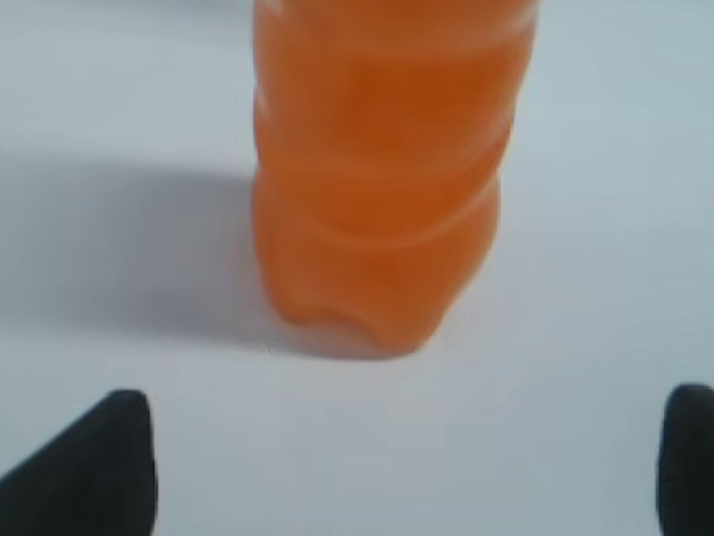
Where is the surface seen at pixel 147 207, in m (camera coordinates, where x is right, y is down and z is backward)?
(-0.055, -0.016, -0.216)

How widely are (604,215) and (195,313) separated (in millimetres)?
111

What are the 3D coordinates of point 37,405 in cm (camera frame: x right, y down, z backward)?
(-6.6, 2.8, -17.7)

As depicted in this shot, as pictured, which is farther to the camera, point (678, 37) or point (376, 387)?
point (678, 37)

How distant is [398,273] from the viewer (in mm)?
176

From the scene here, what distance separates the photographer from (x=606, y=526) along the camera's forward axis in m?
0.169

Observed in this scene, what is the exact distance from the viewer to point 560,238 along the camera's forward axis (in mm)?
213

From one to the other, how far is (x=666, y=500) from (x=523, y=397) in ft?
0.218

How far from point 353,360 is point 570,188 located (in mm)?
83

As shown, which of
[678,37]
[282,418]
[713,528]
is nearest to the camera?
[713,528]

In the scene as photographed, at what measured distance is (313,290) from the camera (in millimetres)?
183

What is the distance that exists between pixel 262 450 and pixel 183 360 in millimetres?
31

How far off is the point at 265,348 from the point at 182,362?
0.061 ft

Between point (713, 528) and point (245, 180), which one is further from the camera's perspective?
point (245, 180)

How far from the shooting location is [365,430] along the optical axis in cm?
17.5

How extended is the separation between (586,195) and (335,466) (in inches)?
4.13

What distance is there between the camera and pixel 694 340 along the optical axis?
19.8 cm

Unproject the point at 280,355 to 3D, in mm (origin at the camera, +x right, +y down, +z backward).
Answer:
(-17, 20, -187)

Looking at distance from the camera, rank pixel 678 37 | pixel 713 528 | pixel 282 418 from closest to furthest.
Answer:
pixel 713 528, pixel 282 418, pixel 678 37

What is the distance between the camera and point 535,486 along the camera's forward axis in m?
0.171

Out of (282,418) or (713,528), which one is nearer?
(713,528)

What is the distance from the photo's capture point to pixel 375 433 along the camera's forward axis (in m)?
0.175

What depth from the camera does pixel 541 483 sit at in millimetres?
172
